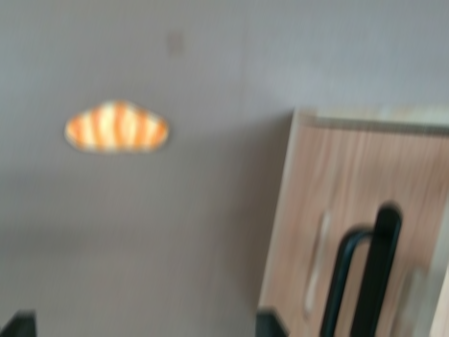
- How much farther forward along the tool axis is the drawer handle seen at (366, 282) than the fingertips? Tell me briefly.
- 13.3 centimetres in the pointing direction.
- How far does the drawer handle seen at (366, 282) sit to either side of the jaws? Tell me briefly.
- About 17.2 centimetres right.
